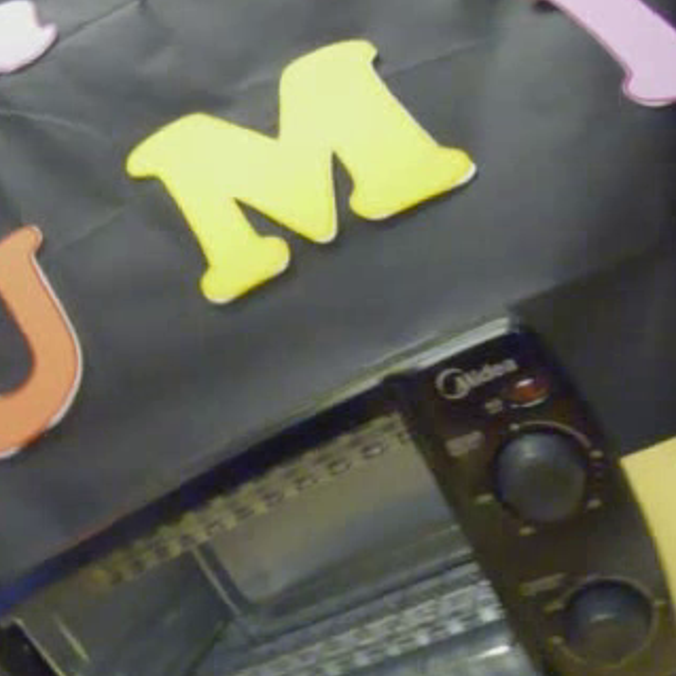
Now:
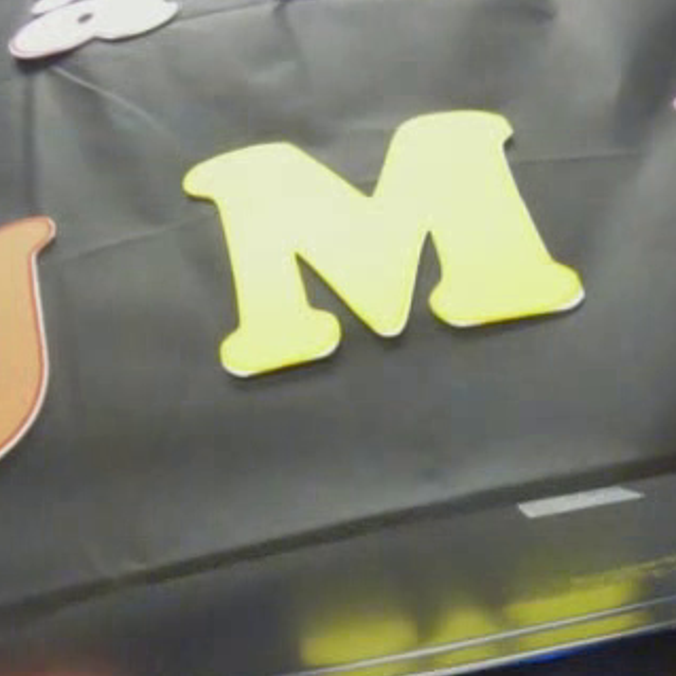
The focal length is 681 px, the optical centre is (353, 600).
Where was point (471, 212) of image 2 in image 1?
[362, 126]
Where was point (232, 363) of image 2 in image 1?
[213, 295]
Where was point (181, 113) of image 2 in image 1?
[101, 114]
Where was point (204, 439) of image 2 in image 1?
[211, 357]
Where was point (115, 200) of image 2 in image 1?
[79, 196]
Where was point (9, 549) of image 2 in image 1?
[96, 477]
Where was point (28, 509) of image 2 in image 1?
[99, 445]
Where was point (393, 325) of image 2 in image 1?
[327, 232]
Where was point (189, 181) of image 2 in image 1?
[130, 165]
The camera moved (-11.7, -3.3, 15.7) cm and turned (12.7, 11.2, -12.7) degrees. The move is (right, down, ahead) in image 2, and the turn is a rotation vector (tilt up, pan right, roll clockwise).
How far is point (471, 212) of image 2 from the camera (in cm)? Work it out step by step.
In image 1: (362, 126)
Lens distortion: too large to triangulate
Depth by eye ~ 56.1 cm
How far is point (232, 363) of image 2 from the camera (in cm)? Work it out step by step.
In image 1: (213, 295)
Lens distortion: too large to triangulate
Depth by eye ~ 58.8 cm
